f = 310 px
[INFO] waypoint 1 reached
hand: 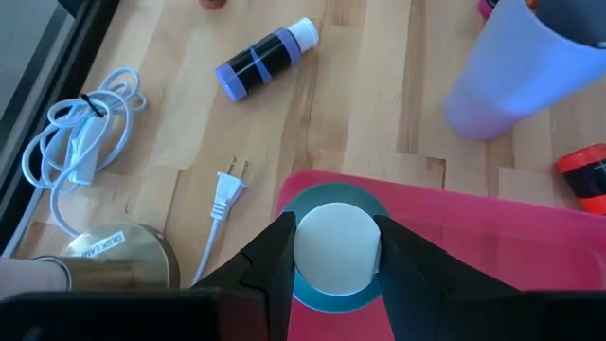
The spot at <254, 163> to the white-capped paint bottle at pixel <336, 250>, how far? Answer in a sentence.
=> The distance is about 7.6 inches.
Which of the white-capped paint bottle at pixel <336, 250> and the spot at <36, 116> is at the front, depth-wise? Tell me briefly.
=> Should be the white-capped paint bottle at pixel <336, 250>.
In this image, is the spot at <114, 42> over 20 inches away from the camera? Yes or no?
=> no
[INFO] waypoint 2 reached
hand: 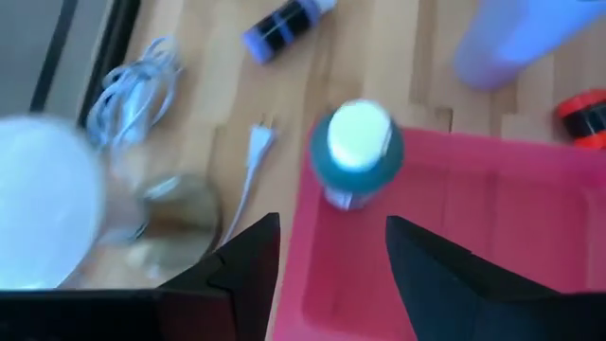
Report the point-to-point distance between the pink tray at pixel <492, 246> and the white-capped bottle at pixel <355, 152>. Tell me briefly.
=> About 8.2 inches, straight-line.
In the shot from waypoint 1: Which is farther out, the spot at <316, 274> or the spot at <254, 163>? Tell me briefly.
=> Probably the spot at <254, 163>.
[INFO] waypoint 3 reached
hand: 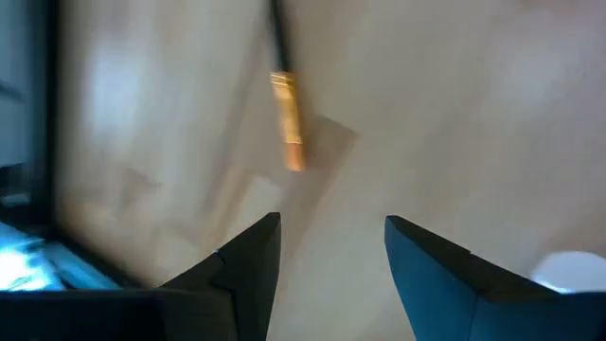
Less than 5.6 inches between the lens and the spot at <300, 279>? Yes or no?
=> no
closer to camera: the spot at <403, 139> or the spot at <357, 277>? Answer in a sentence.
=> It's the spot at <403, 139>.
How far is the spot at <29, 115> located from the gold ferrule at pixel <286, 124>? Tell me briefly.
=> Looks like 8.0 inches.
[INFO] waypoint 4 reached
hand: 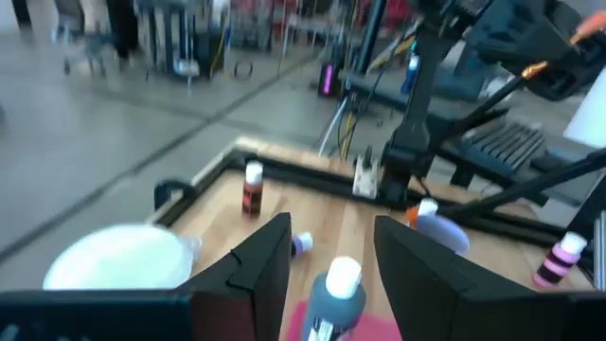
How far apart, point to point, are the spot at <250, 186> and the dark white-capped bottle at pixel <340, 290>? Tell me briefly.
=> Looks like 11.8 inches.
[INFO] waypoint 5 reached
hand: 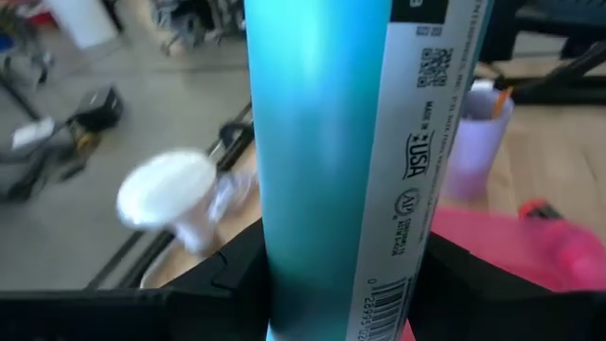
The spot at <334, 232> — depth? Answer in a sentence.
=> It's roughly 2.5 inches from the lens.
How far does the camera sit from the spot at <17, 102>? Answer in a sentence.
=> The depth is 109.0 inches.
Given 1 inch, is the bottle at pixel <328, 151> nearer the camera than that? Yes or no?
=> no
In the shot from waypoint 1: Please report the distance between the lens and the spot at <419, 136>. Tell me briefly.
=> About 10.7 inches.
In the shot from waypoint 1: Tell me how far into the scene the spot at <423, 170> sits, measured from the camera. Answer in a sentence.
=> It's roughly 10.4 inches from the lens.
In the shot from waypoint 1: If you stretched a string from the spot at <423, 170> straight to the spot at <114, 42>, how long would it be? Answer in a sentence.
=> My estimate is 13.3 inches.
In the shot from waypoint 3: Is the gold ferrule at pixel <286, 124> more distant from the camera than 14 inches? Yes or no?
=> no
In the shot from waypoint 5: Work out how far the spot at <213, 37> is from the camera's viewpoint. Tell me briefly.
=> 169.7 inches or so.
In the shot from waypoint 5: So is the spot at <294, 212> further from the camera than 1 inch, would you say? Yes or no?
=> yes
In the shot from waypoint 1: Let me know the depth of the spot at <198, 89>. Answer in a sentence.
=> It's roughly 11.8 inches from the lens.
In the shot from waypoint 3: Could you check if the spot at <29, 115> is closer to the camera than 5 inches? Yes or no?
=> no
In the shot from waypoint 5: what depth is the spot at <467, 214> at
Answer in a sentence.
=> I'd say 12.2 inches.
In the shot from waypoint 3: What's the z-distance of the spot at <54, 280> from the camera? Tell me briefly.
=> Approximately 11.0 inches.
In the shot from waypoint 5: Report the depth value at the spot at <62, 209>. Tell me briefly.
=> Roughly 80.9 inches from the viewpoint.
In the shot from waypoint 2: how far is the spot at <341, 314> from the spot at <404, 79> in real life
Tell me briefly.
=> approx 9.1 inches
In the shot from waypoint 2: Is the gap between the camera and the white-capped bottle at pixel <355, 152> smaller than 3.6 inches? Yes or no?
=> no
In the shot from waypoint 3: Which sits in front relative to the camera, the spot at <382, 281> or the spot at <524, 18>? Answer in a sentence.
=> The spot at <524, 18> is nearer.
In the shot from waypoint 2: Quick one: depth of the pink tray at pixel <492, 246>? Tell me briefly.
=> Around 10.5 inches.
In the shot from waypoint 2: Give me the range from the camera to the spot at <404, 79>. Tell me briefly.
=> Looks like 11.9 inches.
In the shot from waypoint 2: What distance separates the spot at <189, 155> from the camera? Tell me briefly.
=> Depth: 12.4 inches.
